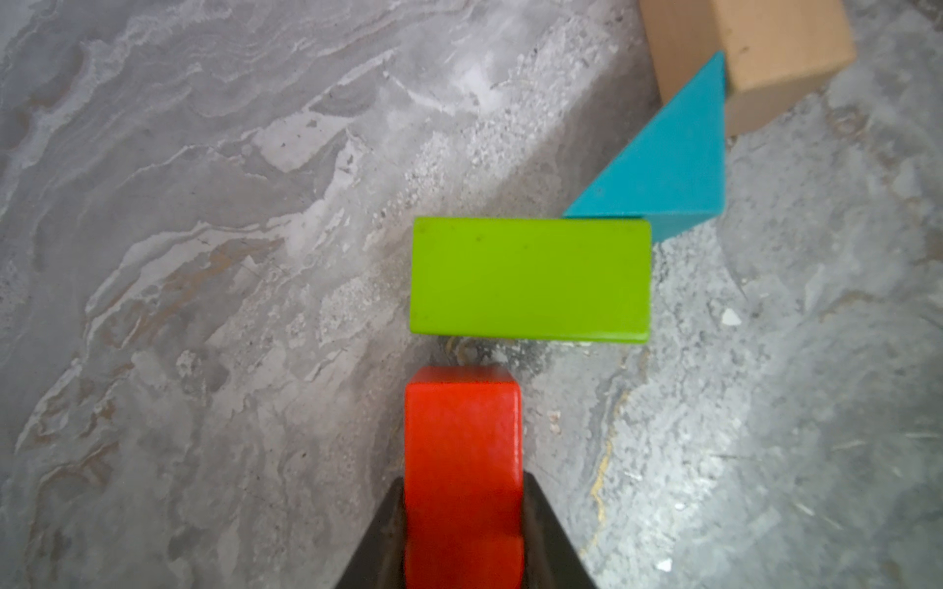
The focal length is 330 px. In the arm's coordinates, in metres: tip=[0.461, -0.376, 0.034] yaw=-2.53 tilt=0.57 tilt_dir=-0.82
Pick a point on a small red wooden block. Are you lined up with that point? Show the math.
Small red wooden block: at (462, 460)
Where the gripper would land: (463, 487)
Error right in the image ≈ 0.001 m
Error up in the image ≈ 0.013 m
Image right, in the arm's axes = (cos(yaw), sin(yaw)) = (cos(-2.53), sin(-2.53)) = (-0.819, -0.574)
Image up, in the arm's axes = (-sin(yaw), cos(yaw)) = (0.574, -0.819)
Move = error right × image right + error up × image up = 0.001 × (-0.819, -0.574) + 0.013 × (0.574, -0.819) = (0.007, -0.011) m
New position = tip + move = (0.461, -0.376) + (0.007, -0.011) = (0.468, -0.387) m
Distance to move = √(0.007² + (-0.011)²) = 0.013 m
Lined up (within 0.02 m)? 0.013 < 0.02, so yes
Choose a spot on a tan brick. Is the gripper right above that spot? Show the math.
Tan brick: at (764, 45)
Where the gripper would land: (463, 487)
Error right in the image ≈ 0.074 m
Error up in the image ≈ 0.106 m
Image right, in the arm's axes = (cos(yaw), sin(yaw)) = (cos(-2.53), sin(-2.53)) = (-0.819, -0.574)
Image up, in the arm's axes = (-sin(yaw), cos(yaw)) = (0.574, -0.819)
Move = error right × image right + error up × image up = 0.074 × (-0.819, -0.574) + 0.106 × (0.574, -0.819) = (0.000, -0.129) m
New position = tip + move = (0.461, -0.376) + (0.000, -0.129) = (0.461, -0.505) m
Distance to move = √(0.000² + (-0.129)²) = 0.129 m
Lined up (within 0.02 m)? 0.129 ≥ 0.02, so no
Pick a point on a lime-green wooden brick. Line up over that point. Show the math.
Lime-green wooden brick: at (531, 278)
Where the gripper would land: (463, 487)
Error right in the image ≈ 0.018 m
Error up in the image ≈ 0.054 m
Image right, in the arm's axes = (cos(yaw), sin(yaw)) = (cos(-2.53), sin(-2.53)) = (-0.819, -0.574)
Image up, in the arm's axes = (-sin(yaw), cos(yaw)) = (0.574, -0.819)
Move = error right × image right + error up × image up = 0.018 × (-0.819, -0.574) + 0.054 × (0.574, -0.819) = (0.016, -0.055) m
New position = tip + move = (0.461, -0.376) + (0.016, -0.055) = (0.477, -0.431) m
Distance to move = √(0.016² + (-0.055)²) = 0.057 m
Lined up before moving (within 0.02 m)? 0.057 ≥ 0.02, so no
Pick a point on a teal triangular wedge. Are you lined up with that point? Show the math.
Teal triangular wedge: at (664, 168)
Where the gripper would land: (463, 487)
Error right in the image ≈ 0.051 m
Error up in the image ≈ 0.079 m
Image right, in the arm's axes = (cos(yaw), sin(yaw)) = (cos(-2.53), sin(-2.53)) = (-0.819, -0.574)
Image up, in the arm's axes = (-sin(yaw), cos(yaw)) = (0.574, -0.819)
Move = error right × image right + error up × image up = 0.051 × (-0.819, -0.574) + 0.079 × (0.574, -0.819) = (0.004, -0.094) m
New position = tip + move = (0.461, -0.376) + (0.004, -0.094) = (0.465, -0.470) m
Distance to move = √(0.004² + (-0.094)²) = 0.094 m
Lined up (within 0.02 m)? 0.094 ≥ 0.02, so no
